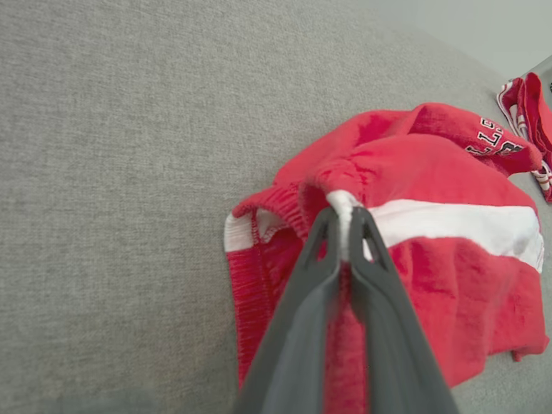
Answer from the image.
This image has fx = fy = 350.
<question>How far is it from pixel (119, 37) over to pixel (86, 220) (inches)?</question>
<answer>4.0 in.</answer>
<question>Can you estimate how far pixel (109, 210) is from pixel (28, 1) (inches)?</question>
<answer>4.3 in.</answer>
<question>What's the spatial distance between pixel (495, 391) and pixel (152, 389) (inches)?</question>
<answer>9.0 in.</answer>
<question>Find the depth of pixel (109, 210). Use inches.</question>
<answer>6.0 in.</answer>
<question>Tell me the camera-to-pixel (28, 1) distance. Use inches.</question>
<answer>6.8 in.</answer>
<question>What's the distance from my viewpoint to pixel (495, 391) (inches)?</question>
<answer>8.9 in.</answer>
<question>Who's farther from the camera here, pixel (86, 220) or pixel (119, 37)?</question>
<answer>Pixel (119, 37).</answer>
